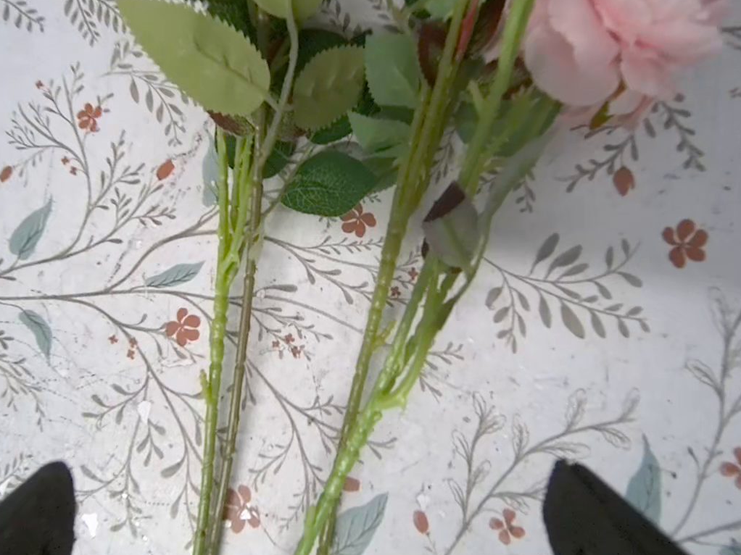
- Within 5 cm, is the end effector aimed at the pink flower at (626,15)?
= no
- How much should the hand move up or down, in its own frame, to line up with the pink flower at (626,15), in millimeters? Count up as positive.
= 70
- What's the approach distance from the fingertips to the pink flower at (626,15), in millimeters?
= 114
